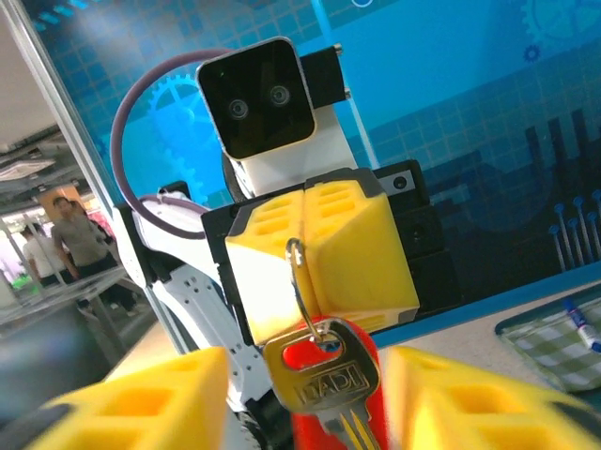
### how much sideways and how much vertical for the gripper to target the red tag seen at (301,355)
0 cm left and 1 cm up

